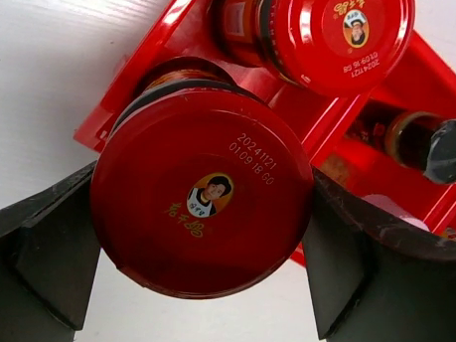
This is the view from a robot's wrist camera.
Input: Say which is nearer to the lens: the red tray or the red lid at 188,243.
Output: the red lid
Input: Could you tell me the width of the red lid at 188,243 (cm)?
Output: roughly 6.3 cm
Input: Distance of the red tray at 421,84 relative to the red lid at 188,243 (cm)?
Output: roughly 22.7 cm
